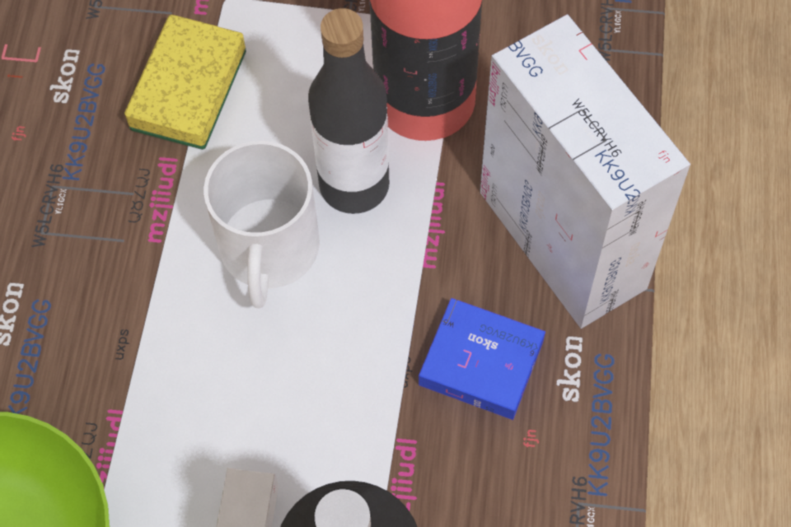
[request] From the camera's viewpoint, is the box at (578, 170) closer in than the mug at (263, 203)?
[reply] Yes.
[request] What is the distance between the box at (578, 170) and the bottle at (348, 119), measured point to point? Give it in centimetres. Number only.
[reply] 18.6
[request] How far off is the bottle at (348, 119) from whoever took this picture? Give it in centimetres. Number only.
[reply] 109.5
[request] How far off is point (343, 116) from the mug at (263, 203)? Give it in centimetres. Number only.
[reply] 16.4
